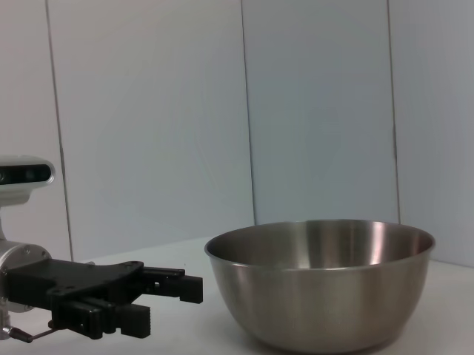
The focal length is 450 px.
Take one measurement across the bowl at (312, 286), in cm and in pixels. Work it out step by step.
True size ~ 18.2 cm
Edges: (219, 289), (424, 284)
Apparent size = sqrt((424 - 219)**2 + (289 - 284)**2) = 205 px
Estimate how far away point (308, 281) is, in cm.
35.8
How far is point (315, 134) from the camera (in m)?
0.856
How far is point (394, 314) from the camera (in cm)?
38.0
